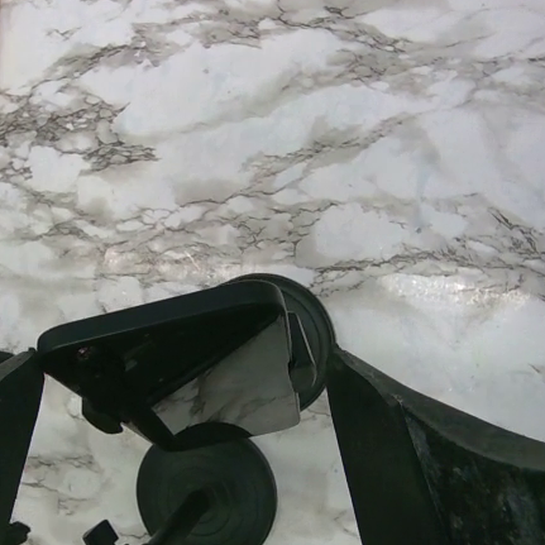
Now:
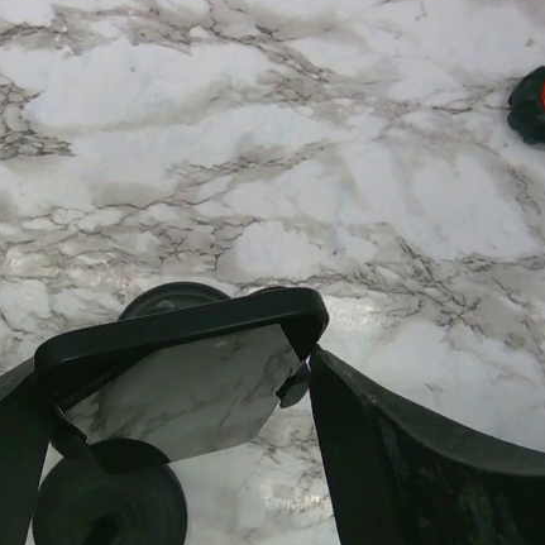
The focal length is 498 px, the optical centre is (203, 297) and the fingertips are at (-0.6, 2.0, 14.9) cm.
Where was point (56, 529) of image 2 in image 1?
[156, 500]
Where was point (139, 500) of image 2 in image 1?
[228, 477]
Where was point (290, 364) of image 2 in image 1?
[285, 352]
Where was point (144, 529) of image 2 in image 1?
[234, 505]
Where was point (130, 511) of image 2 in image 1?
[221, 487]
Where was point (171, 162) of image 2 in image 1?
[246, 155]
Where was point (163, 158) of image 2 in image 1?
[239, 152]
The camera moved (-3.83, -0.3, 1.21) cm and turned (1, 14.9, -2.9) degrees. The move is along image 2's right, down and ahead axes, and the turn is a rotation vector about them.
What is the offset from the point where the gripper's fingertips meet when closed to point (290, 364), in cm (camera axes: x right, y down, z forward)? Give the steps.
Same point in image 1: (285, 352)
Lens distortion: small
Corrected for the turn = (285, 352) rotated by (-1, -14.9, 2.9) degrees = (152, 361)
Disparity in x = 152 - 290 = -138 px
Pixels from centre = 152 - 203 = -51 px
Depth = (focal length * move right - pixels from centre * move ahead) / disparity = (498 * (-3.83) - (-51) * 1.21) / (-138) = (-1907.34 - (-61.71)) / (-138) = -1845.63 / (-138) = 13.4 cm
Right of the camera = (x - centre x) * depth / focal length = (290 - 203) * 13.4 / 498 = 2.3 cm
Down from the camera = (y - centre y) * depth / focal length = (364 - 297) * 13.4 / 498 = 1.8 cm
From the fingertips = (right, down, depth) - fingertips = (2.3, 1.8, 13.4) - (-0.6, 2.0, 14.9) = (2.9, -0.2, -1.5) cm
Between the fingers? maybe
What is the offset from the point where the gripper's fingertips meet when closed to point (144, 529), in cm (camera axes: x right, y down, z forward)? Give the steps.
Same point in image 1: (234, 505)
Lens distortion: small
Corrected for the turn = (234, 505) rotated by (-1, -14.9, 2.9) degrees = (92, 518)
Disparity in x = 92 - 144 = -52 px
Pixels from centre = 92 - 203 = -111 px
Depth = (focal length * move right - pixels from centre * move ahead) / disparity = (498 * (-3.83) - (-111) * 1.21) / (-52) = (-1907.34 - (-134.31)) / (-52) = -1773.03 / (-52) = 34.1 cm
Right of the camera = (x - centre x) * depth / focal length = (144 - 203) * 34.1 / 498 = -4.0 cm
Down from the camera = (y - centre y) * depth / focal length = (529 - 297) * 34.1 / 498 = 15.9 cm
From the fingertips = (right, down, depth) - fingertips = (-4.0, 15.9, 34.1) - (-0.6, 2.0, 14.9) = (-3.4, 13.9, 19.2) cm
Between the fingers? no
